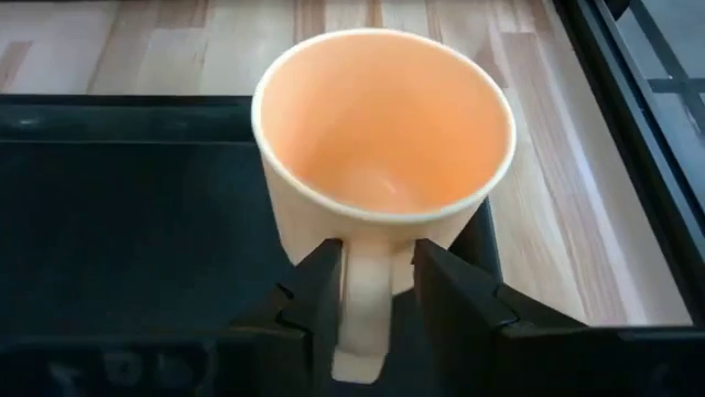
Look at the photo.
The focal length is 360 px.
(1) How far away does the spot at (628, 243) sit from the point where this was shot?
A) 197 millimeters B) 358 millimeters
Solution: A)
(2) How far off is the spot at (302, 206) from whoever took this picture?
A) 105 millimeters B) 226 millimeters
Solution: A)
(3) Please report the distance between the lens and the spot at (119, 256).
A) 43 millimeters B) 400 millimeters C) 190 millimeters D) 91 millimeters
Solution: C)
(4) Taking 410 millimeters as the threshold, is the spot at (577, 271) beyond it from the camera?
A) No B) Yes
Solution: A)
